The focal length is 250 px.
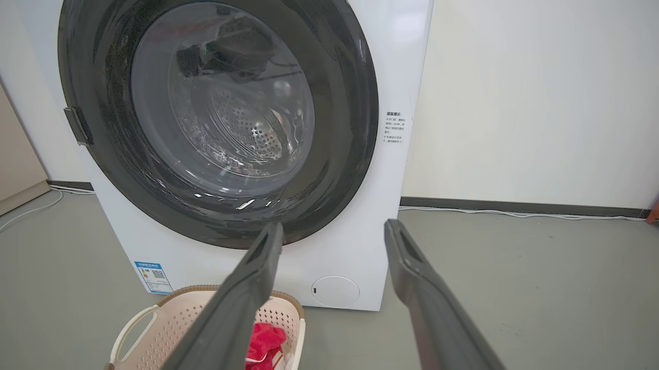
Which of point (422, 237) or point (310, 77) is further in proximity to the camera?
point (422, 237)

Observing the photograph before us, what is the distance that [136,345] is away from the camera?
42.6 centimetres

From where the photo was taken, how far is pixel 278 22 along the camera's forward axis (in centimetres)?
32.2

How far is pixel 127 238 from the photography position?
56.5 centimetres

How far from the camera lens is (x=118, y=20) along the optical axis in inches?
13.29

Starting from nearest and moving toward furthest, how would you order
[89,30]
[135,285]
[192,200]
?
[89,30] < [192,200] < [135,285]

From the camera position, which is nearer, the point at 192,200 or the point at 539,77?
the point at 192,200

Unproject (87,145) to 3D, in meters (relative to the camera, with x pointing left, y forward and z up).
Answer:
(0.415, 0.419, 0.068)

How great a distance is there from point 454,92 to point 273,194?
0.646 meters

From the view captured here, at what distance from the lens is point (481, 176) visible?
0.906m

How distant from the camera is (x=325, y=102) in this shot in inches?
14.59

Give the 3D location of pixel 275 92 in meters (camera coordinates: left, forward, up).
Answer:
(0.087, 0.415, 0.151)

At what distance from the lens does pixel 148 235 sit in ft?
1.809

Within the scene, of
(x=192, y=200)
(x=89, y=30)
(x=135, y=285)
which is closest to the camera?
(x=89, y=30)

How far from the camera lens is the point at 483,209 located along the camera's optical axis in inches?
37.38

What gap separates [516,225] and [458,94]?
50.4 centimetres

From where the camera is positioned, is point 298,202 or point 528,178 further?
point 528,178

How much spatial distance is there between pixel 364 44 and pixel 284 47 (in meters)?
0.120

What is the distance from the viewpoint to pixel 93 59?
1.184 feet

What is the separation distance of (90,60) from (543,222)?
127.4 cm

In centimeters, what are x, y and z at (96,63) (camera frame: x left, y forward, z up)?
(35.1, 36.5, 18.3)

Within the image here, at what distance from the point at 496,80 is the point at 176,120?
0.846 metres

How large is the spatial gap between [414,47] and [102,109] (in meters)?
0.493
